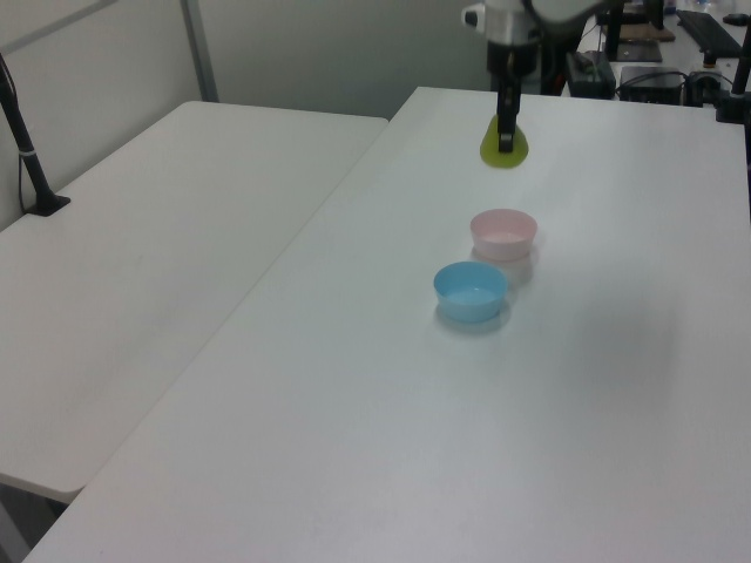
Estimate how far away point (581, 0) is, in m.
0.866
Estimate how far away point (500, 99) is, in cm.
110.2
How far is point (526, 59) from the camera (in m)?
1.047
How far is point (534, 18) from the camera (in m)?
0.912
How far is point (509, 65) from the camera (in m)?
1.051
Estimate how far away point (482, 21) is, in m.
1.043
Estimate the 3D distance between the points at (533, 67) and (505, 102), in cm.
6.9
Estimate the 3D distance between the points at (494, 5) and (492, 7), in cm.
0.9
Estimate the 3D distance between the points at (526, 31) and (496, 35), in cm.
4.2
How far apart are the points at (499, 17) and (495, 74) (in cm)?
8.9
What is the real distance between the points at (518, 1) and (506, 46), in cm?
8.1
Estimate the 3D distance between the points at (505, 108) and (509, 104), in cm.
0.9
